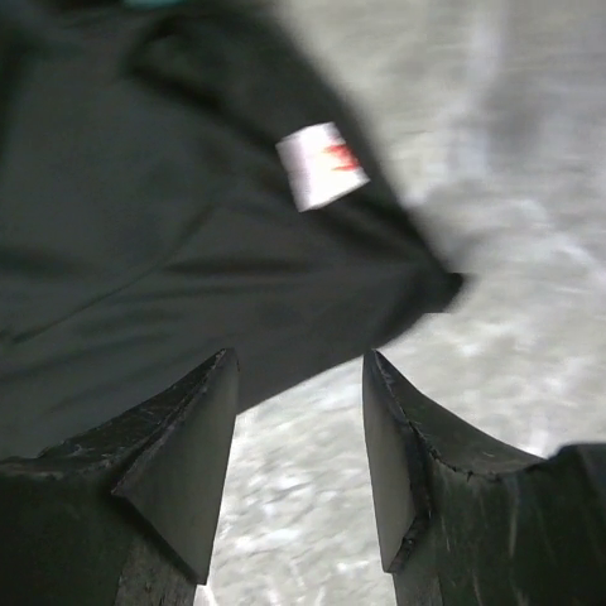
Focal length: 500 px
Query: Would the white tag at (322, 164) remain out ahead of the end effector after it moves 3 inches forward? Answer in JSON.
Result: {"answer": true}
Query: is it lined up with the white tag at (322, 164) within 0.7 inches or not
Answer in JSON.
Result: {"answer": true}
